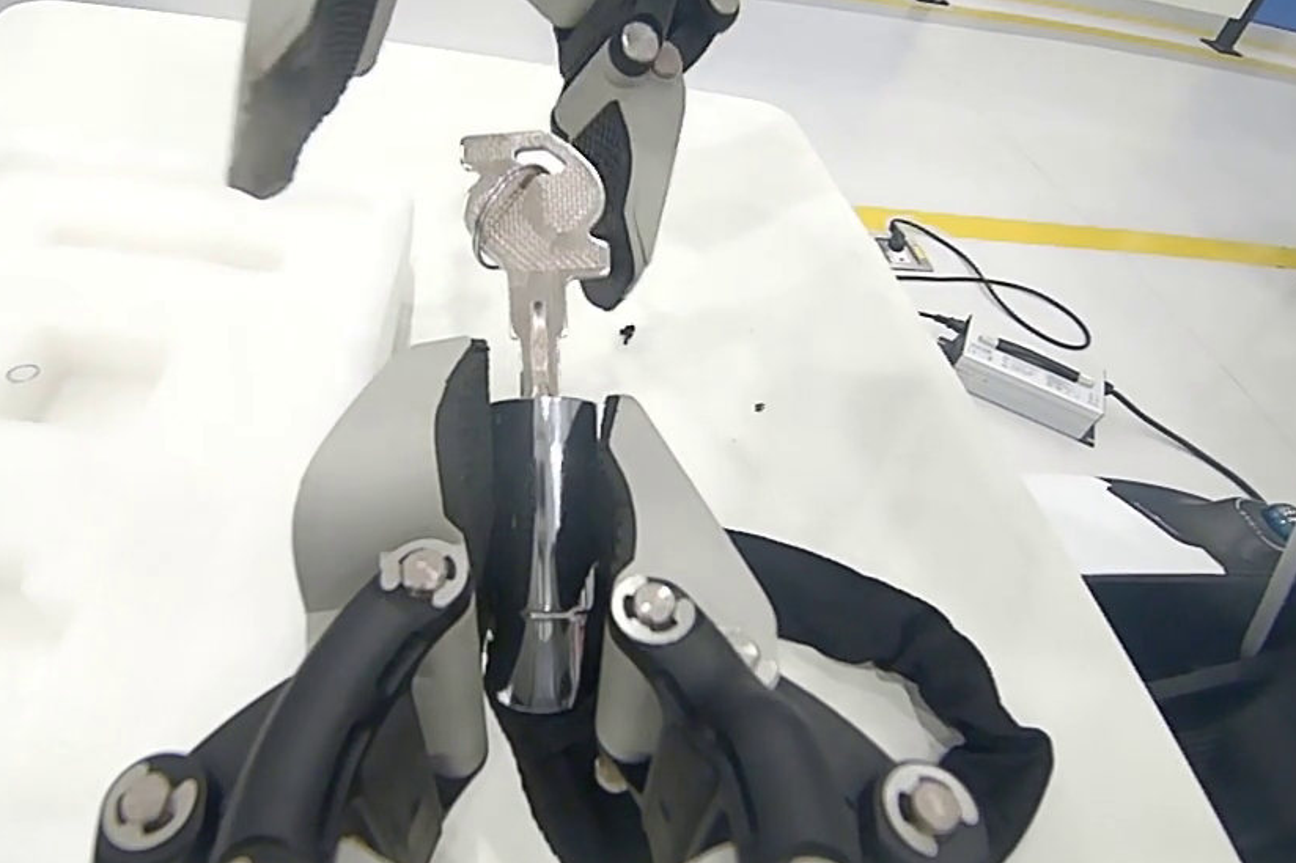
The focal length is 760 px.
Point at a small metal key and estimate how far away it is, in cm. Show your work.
Position in the image: (533, 201)
Edges: (493, 267), (609, 258)
Apparent size = √((609 - 493)² + (267 - 258)²) = 116 px
Real size ≈ 2.1 cm
Distance from the camera = focal length × real size / apparent size = 760 × 2.1 / 116 = 13.8 cm
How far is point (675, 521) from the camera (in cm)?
10.0
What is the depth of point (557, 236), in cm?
13.3
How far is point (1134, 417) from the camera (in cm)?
136.1
